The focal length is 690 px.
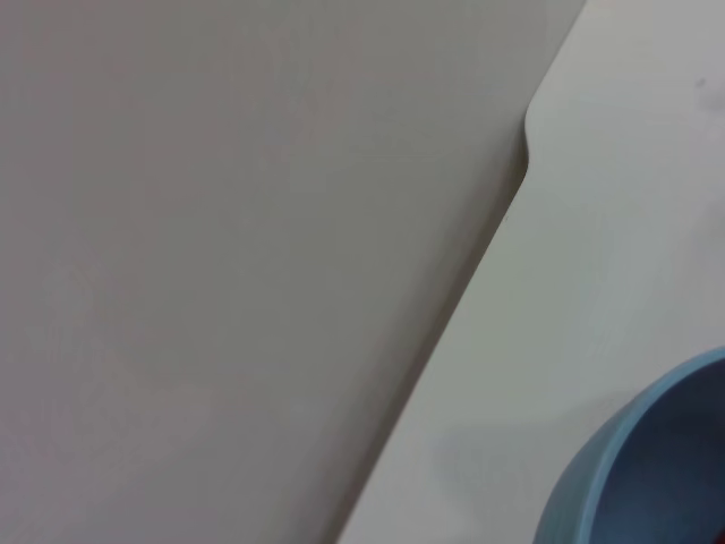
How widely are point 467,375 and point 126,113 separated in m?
0.243

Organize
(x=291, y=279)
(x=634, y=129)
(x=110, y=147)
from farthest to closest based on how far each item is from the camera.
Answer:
(x=634, y=129) > (x=291, y=279) > (x=110, y=147)

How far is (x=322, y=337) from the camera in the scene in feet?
1.234

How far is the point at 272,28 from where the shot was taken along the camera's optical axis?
0.291 metres

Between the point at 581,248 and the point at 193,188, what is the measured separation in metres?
0.236

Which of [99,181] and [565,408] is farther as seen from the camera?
[565,408]

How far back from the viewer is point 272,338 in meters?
0.347

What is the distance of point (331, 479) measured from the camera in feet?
1.368

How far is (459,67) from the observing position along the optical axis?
0.403 metres

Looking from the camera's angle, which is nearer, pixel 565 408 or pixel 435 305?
pixel 565 408

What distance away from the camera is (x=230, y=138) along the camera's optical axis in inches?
11.46

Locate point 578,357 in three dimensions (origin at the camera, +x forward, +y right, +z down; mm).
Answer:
(378, 121, 45)

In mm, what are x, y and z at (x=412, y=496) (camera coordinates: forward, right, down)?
(385, 32, 123)

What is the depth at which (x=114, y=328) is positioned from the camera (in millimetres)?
275

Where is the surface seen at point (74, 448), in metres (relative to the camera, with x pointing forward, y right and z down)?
(0.277, -0.112, 0.069)

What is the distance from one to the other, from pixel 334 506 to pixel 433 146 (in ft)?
0.742

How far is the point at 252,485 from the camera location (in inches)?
14.39

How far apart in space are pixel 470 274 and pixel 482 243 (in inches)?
0.96

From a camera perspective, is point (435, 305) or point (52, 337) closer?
point (52, 337)

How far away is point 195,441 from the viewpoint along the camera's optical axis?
32.6 cm

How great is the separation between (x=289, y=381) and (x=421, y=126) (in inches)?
6.34

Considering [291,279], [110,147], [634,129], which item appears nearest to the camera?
[110,147]

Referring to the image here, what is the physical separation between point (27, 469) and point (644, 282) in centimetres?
31.3
